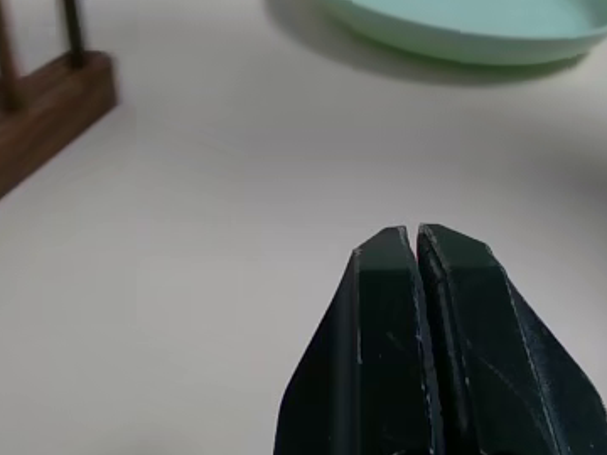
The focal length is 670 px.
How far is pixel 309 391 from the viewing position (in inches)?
2.68

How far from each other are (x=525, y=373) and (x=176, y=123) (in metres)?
0.233

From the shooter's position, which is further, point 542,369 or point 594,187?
point 594,187

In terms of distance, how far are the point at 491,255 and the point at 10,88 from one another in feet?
0.685

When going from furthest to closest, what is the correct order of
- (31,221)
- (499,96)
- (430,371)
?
(499,96), (31,221), (430,371)

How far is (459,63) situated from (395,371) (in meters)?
0.304

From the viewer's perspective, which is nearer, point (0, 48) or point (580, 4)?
point (0, 48)

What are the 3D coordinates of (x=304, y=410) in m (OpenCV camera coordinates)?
(0.000, 0.018, 0.067)

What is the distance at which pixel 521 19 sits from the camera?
392 mm

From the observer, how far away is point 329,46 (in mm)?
346

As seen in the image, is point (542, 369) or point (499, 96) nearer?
point (542, 369)

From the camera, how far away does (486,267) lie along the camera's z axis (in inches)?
3.13

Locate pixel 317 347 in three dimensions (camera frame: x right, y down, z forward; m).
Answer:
(0.002, 0.013, 0.072)

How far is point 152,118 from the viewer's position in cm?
28.1

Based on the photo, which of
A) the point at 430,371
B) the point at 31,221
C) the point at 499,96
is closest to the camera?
the point at 430,371

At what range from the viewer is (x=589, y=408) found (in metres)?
0.064

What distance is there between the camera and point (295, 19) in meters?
0.370

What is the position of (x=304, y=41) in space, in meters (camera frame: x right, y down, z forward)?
(0.001, -0.099, 0.350)

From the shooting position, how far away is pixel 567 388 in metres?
0.066

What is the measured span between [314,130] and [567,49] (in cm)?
15.1

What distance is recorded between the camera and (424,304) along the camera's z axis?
0.077 meters

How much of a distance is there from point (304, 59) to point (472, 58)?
0.279 ft

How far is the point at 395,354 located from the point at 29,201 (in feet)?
0.651
